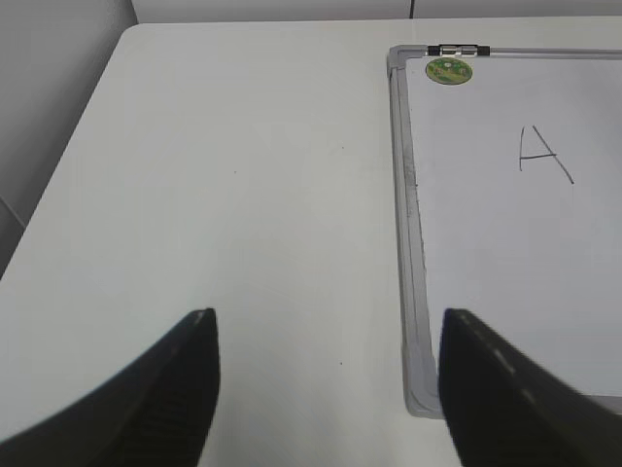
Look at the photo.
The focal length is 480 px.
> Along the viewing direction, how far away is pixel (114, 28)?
72.6 centimeters
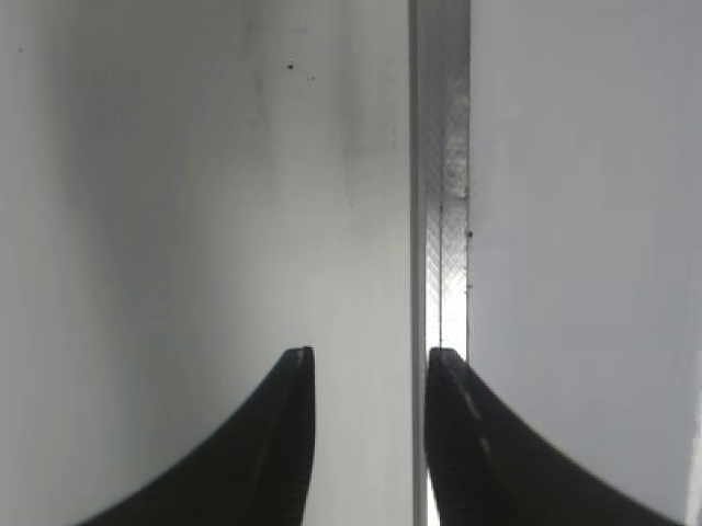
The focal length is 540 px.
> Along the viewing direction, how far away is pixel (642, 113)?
20.5 centimeters
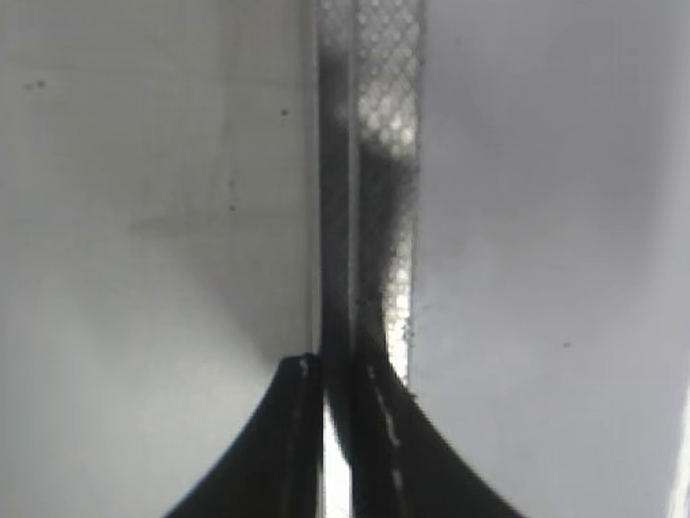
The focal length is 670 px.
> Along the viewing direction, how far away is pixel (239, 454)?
8.7 centimeters
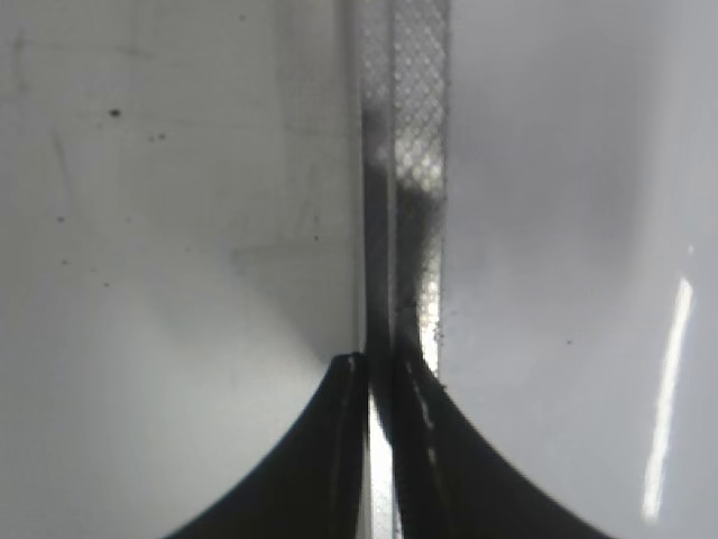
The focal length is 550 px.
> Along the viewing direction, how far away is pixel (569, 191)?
12.4 centimeters
